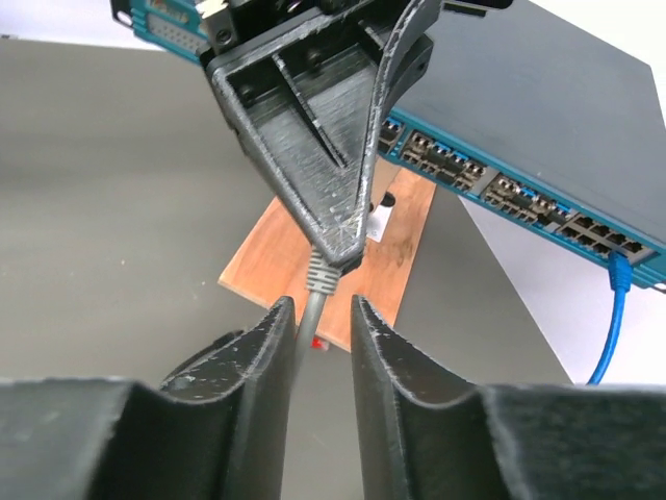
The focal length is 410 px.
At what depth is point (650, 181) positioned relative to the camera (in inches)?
12.75

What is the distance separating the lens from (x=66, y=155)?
1.692ft

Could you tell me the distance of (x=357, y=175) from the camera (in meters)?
0.149

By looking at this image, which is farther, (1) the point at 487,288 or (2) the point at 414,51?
(1) the point at 487,288

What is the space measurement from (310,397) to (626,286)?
0.320 m

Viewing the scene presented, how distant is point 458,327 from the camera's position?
58.1 centimetres

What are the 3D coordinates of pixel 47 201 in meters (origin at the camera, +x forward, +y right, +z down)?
(0.475, -0.336, -0.061)

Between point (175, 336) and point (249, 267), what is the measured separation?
119 millimetres

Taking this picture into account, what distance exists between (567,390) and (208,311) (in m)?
0.468

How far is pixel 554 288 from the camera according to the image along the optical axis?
0.617 m

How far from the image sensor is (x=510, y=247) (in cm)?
67.4

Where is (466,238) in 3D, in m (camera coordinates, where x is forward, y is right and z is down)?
(0.688, 0.226, -0.026)

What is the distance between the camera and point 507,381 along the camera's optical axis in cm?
55.5

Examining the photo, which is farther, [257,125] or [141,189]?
[141,189]

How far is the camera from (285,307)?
0.133 metres

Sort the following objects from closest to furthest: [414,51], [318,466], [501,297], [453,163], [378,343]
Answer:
1. [378,343]
2. [414,51]
3. [453,163]
4. [318,466]
5. [501,297]

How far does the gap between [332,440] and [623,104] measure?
44.2 cm
